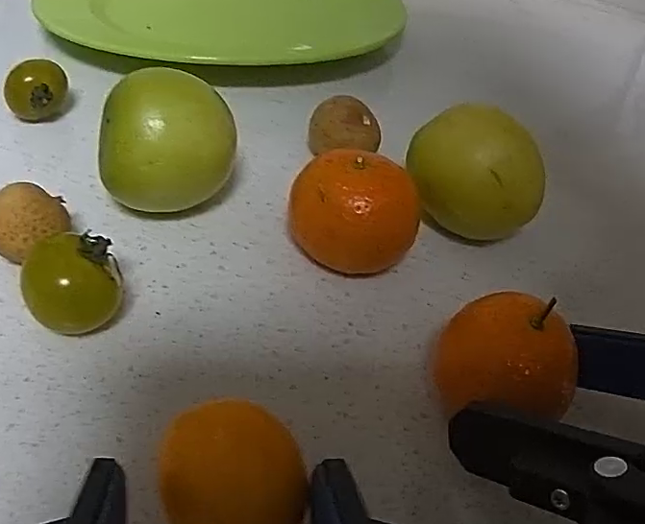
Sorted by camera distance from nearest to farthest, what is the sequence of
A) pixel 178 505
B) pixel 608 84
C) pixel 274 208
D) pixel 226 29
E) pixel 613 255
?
pixel 178 505, pixel 274 208, pixel 613 255, pixel 226 29, pixel 608 84

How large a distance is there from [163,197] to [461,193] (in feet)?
0.321

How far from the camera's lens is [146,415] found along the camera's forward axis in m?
0.146

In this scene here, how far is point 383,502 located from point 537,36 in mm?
396

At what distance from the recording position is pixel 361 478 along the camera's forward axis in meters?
0.145

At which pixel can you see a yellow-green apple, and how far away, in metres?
(475, 170), 0.191 metres

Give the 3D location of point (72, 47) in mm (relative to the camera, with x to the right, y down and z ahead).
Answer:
(-131, -121, 288)

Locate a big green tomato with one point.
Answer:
[167, 139]

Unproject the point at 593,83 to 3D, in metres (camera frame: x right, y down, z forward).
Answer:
(0.195, -0.127, 0.374)

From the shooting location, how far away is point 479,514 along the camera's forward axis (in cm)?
14.3

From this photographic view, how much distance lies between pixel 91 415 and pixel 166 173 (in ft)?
0.253

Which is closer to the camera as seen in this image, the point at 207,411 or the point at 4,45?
the point at 207,411

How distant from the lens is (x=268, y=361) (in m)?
0.166

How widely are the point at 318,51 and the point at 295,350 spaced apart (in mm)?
168

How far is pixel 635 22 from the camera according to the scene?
56.0cm

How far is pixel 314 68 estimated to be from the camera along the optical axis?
0.300m

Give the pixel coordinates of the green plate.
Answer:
(71, 5)

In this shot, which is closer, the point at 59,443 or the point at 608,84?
the point at 59,443

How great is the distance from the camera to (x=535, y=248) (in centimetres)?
22.6

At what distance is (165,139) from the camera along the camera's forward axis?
0.173 meters

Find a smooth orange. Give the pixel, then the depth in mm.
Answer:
(232,482), 107 mm
